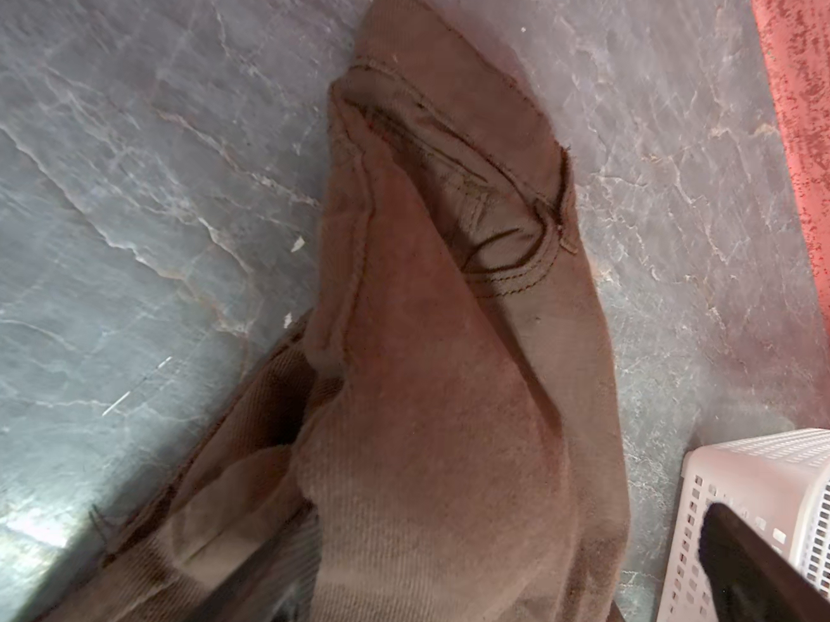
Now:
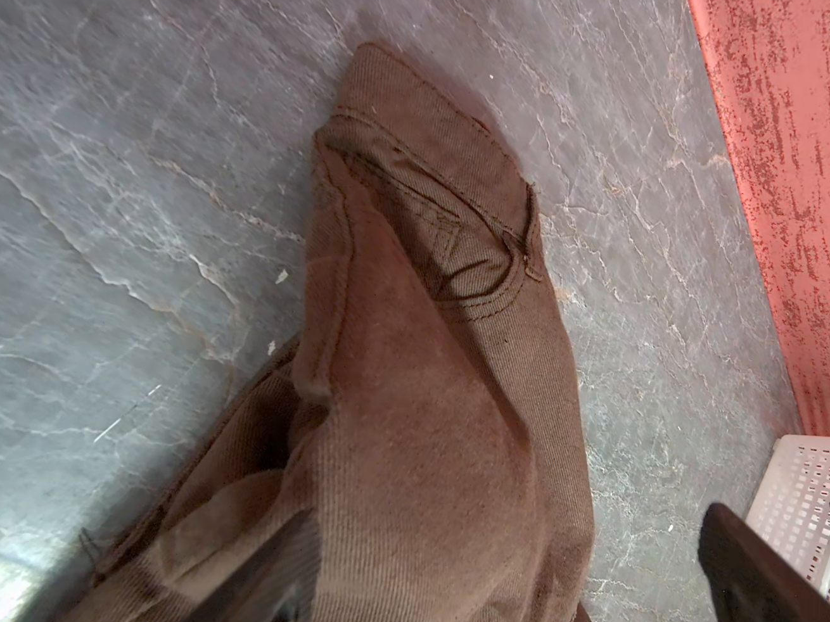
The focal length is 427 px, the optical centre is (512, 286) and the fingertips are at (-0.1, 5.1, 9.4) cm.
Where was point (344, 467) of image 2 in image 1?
[360, 448]
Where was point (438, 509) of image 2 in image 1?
[465, 499]
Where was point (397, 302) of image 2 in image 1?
[421, 266]
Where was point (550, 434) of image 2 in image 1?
[584, 420]
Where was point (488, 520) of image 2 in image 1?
[519, 513]
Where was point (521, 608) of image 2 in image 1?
[553, 607]
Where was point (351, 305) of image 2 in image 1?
[369, 266]
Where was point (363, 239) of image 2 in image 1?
[384, 195]
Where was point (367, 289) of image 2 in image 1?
[388, 249]
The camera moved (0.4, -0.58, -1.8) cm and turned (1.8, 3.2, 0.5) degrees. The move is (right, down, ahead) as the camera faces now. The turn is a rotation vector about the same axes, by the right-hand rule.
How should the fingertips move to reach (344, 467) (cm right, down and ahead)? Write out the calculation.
In image 1: (360, 448)
Lens distortion: small
With the camera's turn undone = (360, 448) rotated by (-1.8, -3.2, -0.5) degrees = (332, 469)
Parallax in x = 332 - 344 = -12 px
Pixels from centre = 332 - 512 = -180 px
Depth = (focal length × move right - pixels from centre × move ahead) / parallax = (427 × 0.4 - (-180) × (-1.8)) / (-12) = (170.8 - 324) / (-12) = -153.2 / (-12) = 12.8 cm
Right of the camera ≈ -5.0 cm
Down from the camera ≈ 5.1 cm
Offset = (right, down, depth) - fingertips = (-5.0, 5.1, 12.8) - (-0.1, 5.1, 9.4) = (-4.9, 0.0, 3.4) cm
Would closing now pinch that exact spot? no
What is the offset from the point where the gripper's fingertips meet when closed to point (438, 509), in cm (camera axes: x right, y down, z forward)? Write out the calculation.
In image 1: (465, 499)
Lens distortion: small, but non-square pixels can throw off triangulation
Depth ≈ 14.2 cm
Right of the camera ≈ -2.4 cm
Down from the camera ≈ 7.0 cm
Offset = (right, down, depth) - fingertips = (-2.4, 7.0, 14.2) - (-0.1, 5.1, 9.4) = (-2.3, 1.9, 4.8) cm
Would closing now pinch that exact spot? no
